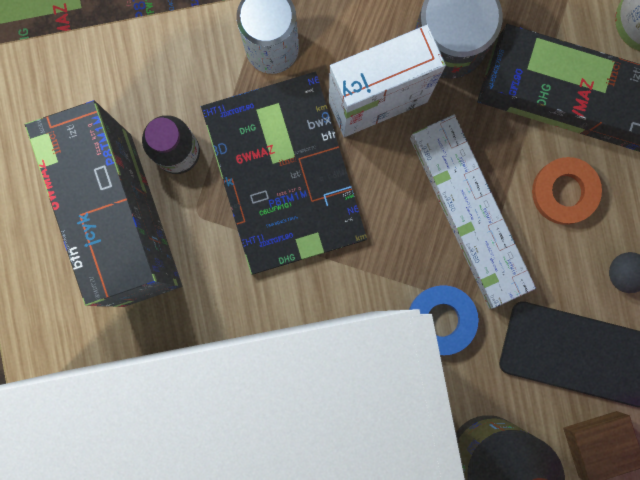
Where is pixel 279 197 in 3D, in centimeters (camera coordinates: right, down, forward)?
(-3.9, -4.1, 119.0)

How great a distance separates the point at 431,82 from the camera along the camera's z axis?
109.3 centimetres

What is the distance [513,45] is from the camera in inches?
44.89

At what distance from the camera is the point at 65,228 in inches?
39.66

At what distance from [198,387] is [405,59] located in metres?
0.484

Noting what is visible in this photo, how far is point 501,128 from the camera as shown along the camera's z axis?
3.977 feet

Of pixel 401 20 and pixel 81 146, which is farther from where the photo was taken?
pixel 401 20

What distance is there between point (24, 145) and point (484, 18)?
0.465 metres

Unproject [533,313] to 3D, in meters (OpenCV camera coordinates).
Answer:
(0.208, 0.071, 1.194)

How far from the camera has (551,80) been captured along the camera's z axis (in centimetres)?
113.8

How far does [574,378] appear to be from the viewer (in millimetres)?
1190

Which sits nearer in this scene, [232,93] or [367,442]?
[367,442]

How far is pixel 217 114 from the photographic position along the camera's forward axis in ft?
3.922

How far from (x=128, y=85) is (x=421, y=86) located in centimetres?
30.7

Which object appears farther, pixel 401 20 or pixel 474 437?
pixel 401 20

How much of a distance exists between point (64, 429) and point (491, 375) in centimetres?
64.8

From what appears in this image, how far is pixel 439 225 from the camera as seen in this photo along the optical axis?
1207 mm
